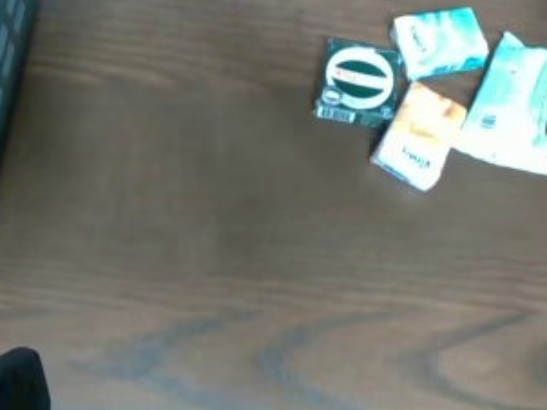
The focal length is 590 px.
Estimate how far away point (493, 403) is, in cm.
43.0
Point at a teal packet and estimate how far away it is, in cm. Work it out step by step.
Position in the image: (441, 40)
Opposite edges: (399, 49), (483, 35)
Size in pixels = √((483 - 399)² + (49 - 35)²) = 85 px
Actual size ≈ 7.5 cm
Depth = focal length · actual size / size in pixels = 590 · 7.5 / 85 = 52.1 cm
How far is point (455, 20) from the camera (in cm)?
50.3
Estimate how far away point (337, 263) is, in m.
0.450
